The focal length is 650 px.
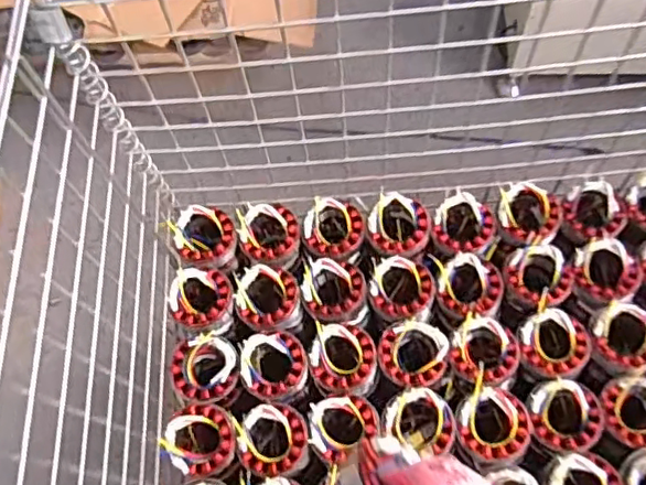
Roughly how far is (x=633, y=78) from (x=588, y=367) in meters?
0.36

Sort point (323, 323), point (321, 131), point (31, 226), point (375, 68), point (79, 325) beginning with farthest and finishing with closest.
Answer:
point (323, 323) → point (321, 131) → point (375, 68) → point (79, 325) → point (31, 226)

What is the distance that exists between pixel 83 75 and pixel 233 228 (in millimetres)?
314

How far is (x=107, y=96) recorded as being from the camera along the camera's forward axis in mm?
692

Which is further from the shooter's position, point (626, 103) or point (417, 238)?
point (417, 238)

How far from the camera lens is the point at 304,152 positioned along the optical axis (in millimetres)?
805

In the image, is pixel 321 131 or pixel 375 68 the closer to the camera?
pixel 375 68

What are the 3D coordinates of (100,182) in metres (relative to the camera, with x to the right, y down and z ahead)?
(-0.231, -0.063, 0.674)

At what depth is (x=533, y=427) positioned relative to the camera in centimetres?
78.6

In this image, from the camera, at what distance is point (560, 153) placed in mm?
847

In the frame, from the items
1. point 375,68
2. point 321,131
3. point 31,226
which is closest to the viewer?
point 31,226

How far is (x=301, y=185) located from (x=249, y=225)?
94 millimetres

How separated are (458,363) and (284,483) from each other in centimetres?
26.0

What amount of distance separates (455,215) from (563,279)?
0.17 metres

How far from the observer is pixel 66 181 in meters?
0.60

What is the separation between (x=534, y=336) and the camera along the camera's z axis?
0.83 meters

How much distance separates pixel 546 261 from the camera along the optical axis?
2.868ft

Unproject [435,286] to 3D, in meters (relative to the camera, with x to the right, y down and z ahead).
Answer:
(0.153, 0.059, 0.876)

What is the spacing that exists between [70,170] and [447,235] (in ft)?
1.63

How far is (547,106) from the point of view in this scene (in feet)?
2.50

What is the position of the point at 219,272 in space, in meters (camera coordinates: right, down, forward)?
(-0.139, 0.041, 0.873)

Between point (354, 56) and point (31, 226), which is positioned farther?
point (354, 56)

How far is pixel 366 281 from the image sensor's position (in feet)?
2.84
